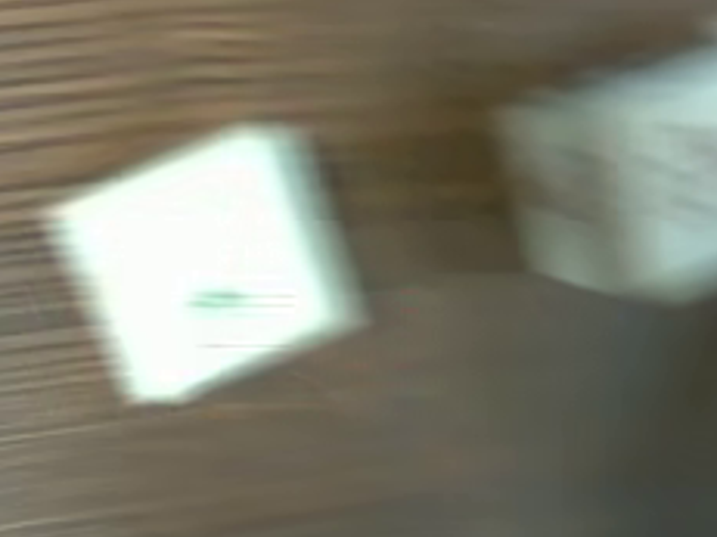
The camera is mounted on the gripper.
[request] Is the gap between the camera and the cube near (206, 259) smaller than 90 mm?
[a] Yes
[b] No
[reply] [b]
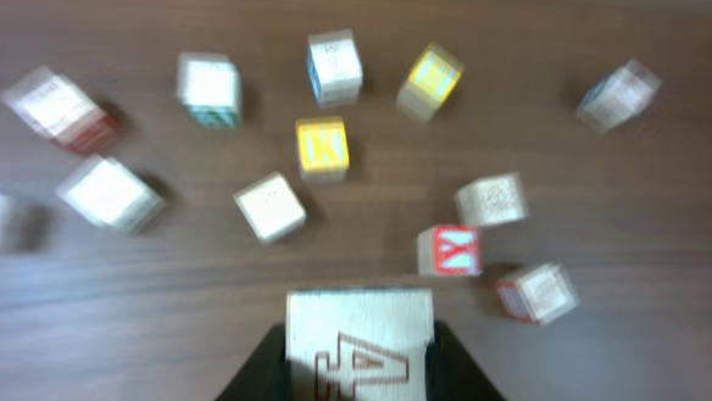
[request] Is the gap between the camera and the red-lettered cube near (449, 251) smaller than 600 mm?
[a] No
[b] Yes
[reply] [b]
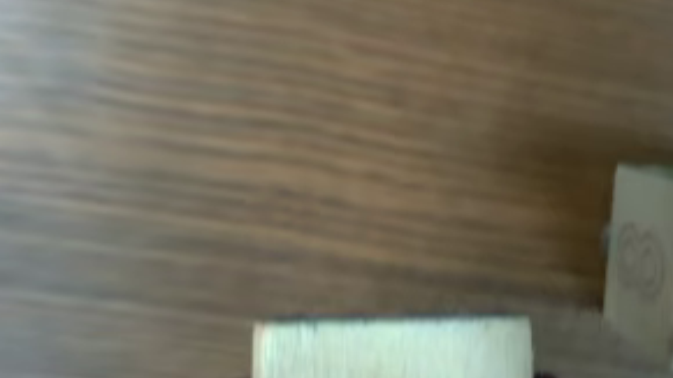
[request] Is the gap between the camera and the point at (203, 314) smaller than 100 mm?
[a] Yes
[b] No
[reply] [b]
